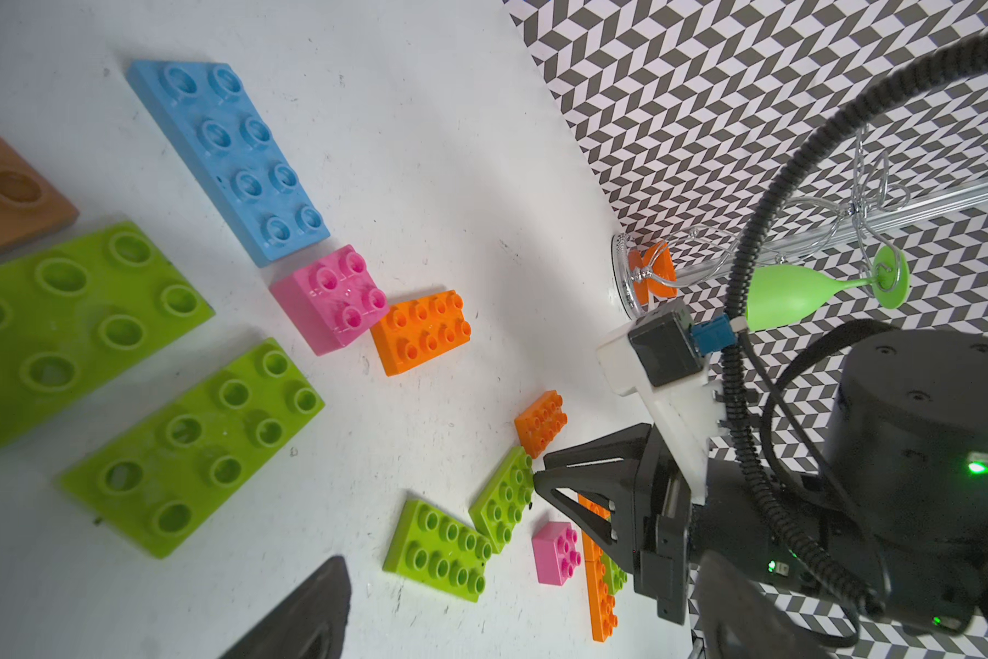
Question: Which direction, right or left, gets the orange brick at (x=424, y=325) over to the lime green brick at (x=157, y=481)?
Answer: Left

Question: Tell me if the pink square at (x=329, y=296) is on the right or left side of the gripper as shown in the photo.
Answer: Left

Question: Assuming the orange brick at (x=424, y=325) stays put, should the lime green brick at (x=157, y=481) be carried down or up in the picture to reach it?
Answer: Up

